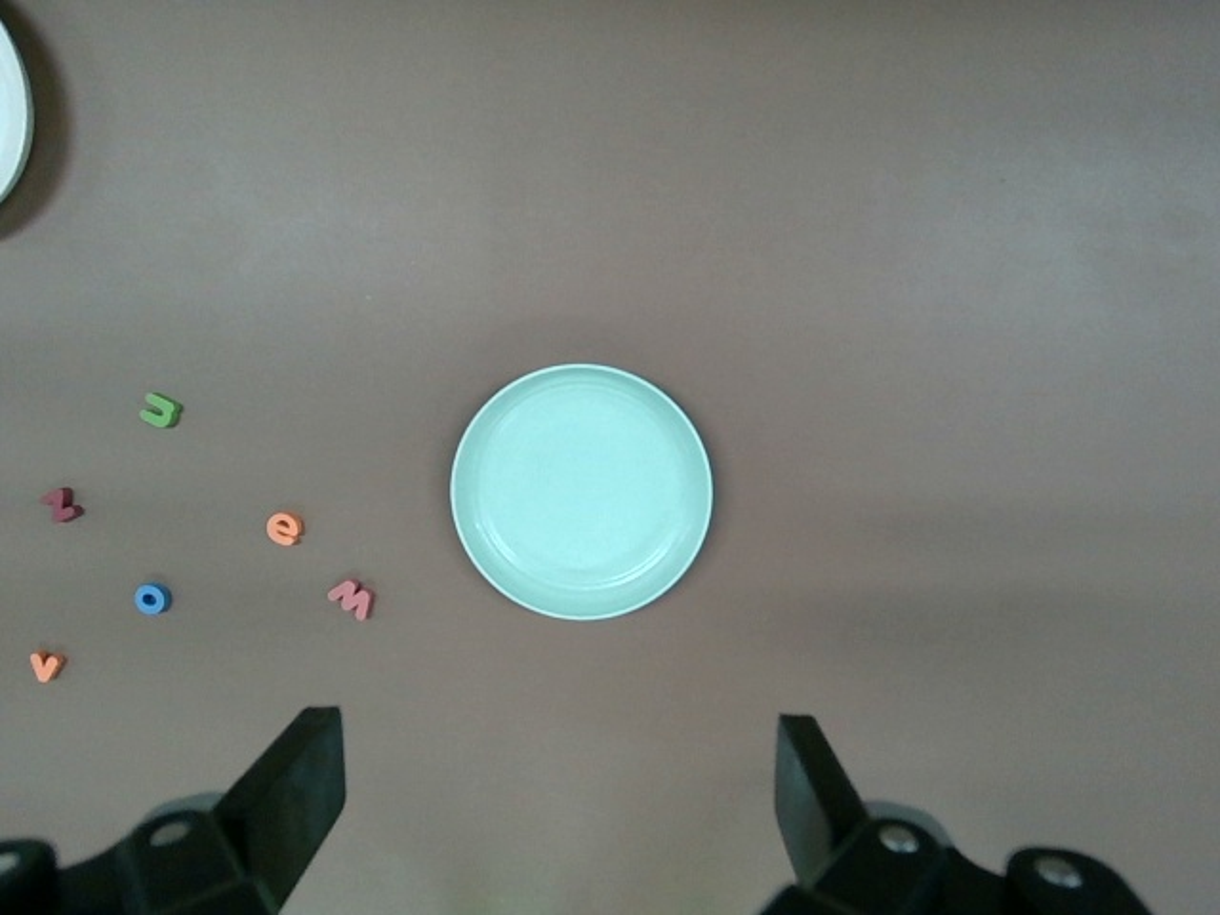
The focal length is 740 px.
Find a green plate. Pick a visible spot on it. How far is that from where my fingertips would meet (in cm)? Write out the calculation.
Where the fingertips would meet: at (566, 729), depth ≈ 16.4 cm
Green plate: at (582, 490), depth ≈ 58.0 cm
Forward = object depth - fingertip depth = 58.0 - 16.4 = 41.6 cm
Right of the fingertips ≈ -1.5 cm
Down from the fingertips ≈ -3.6 cm
Total distance = √(forward² + right² + down²) = √(41.6² + (-1.5)² + (-3.6)²) = 41.8 cm
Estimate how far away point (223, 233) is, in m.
0.559
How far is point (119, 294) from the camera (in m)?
0.570
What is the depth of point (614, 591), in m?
0.587
